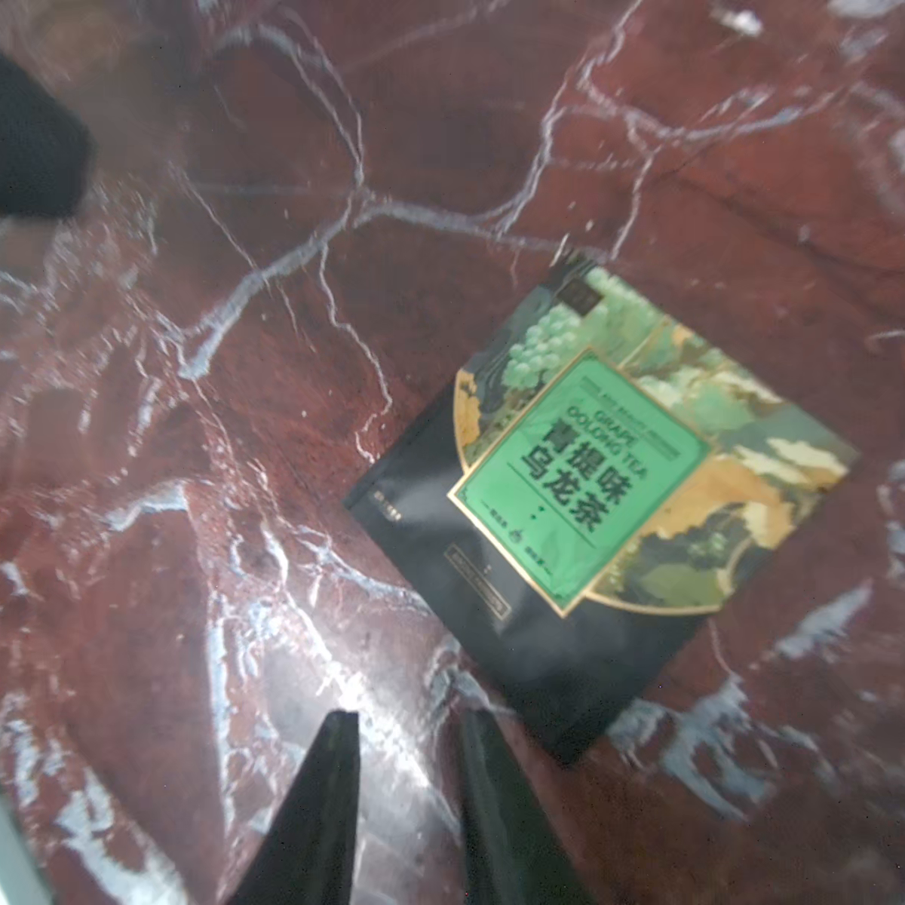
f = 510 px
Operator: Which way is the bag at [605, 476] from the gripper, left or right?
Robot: My answer: right.
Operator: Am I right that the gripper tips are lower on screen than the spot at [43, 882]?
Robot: No.
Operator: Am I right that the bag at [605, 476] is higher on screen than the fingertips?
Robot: Yes.
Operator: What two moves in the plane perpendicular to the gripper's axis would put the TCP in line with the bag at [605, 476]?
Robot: It's 0.048 metres to the right and 0.027 metres up.
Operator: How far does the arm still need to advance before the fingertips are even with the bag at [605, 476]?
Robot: Roughly 0.044 metres ahead of the tips.
